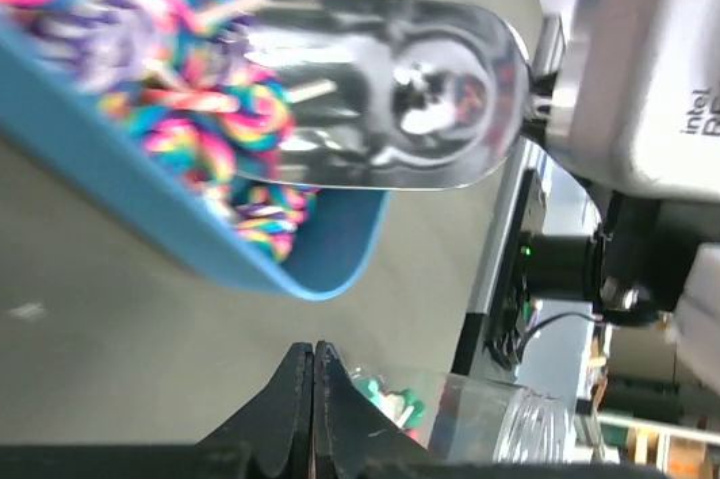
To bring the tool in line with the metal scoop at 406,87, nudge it right.
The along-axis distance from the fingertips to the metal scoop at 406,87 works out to three inches.
